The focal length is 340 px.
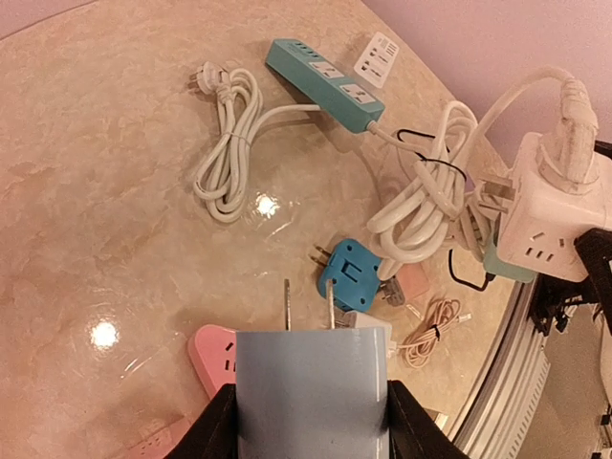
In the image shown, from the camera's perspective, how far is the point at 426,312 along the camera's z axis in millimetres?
370

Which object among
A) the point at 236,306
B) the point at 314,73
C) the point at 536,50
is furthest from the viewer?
the point at 536,50

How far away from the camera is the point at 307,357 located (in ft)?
0.262

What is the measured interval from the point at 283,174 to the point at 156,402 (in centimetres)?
24.6

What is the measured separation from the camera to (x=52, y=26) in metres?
0.274

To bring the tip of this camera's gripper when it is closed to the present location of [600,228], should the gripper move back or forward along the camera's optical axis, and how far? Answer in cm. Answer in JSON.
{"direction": "forward", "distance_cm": 1.8}

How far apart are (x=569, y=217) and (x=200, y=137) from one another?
0.311 m

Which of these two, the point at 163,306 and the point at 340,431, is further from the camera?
the point at 163,306

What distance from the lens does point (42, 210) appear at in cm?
22.6

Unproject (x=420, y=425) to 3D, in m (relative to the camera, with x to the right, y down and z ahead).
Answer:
(0.026, 0.046, 0.067)

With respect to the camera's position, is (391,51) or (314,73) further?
(391,51)

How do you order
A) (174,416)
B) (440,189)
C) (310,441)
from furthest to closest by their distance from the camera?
(174,416) > (440,189) > (310,441)

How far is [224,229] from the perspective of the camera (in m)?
0.297

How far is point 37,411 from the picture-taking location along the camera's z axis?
0.570 ft

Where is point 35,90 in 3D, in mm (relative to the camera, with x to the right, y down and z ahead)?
(-279, -144, 248)

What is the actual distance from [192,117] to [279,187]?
0.117 metres

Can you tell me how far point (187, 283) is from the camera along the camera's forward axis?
0.267 m

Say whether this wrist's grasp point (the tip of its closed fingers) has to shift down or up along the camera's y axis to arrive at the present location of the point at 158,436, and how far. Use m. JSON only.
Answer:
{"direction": "down", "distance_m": 0.110}

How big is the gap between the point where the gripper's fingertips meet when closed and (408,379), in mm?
281

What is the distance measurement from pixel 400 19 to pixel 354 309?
25.80 inches

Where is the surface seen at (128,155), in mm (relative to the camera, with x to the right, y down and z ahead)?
(-164, -69, 278)

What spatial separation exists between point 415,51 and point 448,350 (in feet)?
2.040

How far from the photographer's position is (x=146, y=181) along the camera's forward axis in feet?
0.914

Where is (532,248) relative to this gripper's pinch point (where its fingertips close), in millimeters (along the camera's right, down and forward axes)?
(111, -42, 48)

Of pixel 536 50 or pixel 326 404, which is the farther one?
pixel 536 50

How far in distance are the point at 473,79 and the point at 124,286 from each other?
2.329 ft

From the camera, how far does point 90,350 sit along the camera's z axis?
21.2 cm
